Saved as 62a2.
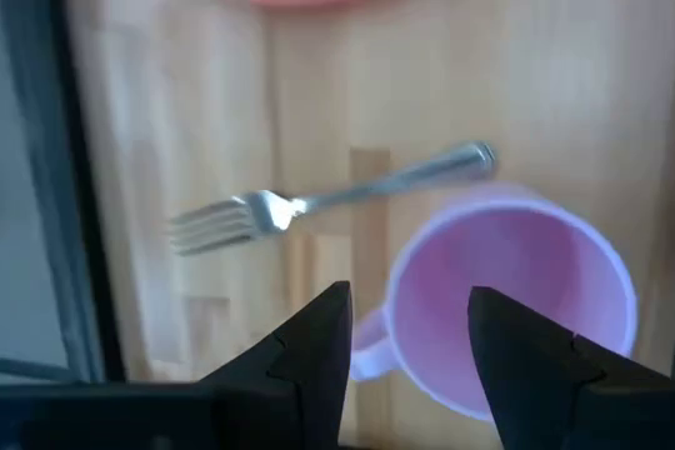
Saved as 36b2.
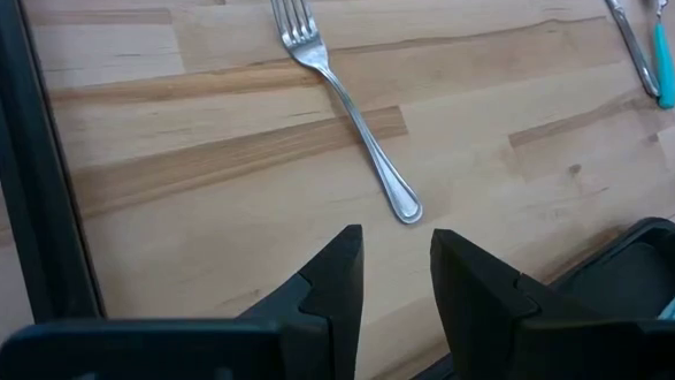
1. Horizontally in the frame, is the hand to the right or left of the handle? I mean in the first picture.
Left.
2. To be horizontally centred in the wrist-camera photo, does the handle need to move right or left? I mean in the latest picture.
Left.
